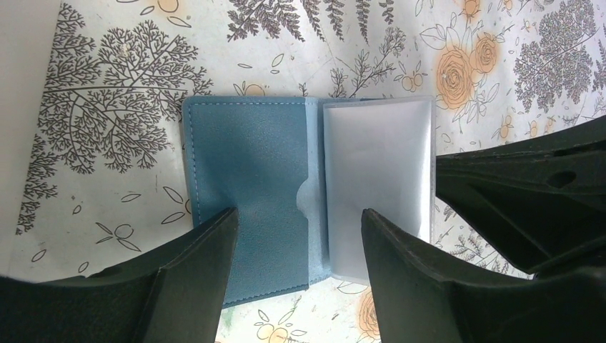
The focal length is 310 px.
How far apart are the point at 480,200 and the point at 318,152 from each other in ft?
0.295

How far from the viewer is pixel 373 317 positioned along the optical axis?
20.7cm

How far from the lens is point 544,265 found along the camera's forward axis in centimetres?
14.5

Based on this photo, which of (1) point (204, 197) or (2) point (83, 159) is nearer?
(2) point (83, 159)

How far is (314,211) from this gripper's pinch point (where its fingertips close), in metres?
0.025

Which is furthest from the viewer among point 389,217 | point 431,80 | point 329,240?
point 431,80

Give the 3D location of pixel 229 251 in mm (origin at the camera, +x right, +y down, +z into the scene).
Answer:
(-33, 34, 134)

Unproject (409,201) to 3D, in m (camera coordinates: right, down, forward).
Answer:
(0.050, 0.012, 0.145)

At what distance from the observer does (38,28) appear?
0.359ft

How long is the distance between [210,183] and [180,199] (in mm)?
15

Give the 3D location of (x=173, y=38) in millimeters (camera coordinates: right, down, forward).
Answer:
(-57, -59, 132)

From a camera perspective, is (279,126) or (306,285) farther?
(306,285)

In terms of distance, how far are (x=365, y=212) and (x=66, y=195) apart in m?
0.124

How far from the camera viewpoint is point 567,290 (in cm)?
3.9

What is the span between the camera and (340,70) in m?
0.174

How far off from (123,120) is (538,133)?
33.3cm

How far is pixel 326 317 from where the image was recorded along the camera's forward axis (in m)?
0.188

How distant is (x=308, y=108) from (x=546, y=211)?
4.86 inches

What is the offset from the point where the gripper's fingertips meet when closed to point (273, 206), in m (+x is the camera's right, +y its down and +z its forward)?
(-0.014, -0.002, 0.011)

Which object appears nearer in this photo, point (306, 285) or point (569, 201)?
point (569, 201)

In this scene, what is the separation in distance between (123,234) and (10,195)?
40 millimetres

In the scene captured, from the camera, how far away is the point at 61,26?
0.114 metres

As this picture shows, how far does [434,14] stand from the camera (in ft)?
0.671

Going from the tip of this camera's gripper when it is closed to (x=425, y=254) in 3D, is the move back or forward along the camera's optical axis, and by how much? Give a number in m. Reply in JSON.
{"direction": "back", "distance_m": 0.062}

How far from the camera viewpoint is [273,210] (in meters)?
0.161

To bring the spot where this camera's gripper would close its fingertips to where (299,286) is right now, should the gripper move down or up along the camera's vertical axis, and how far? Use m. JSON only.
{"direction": "down", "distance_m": 0.045}

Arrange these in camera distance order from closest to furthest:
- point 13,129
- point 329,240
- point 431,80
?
1. point 13,129
2. point 329,240
3. point 431,80
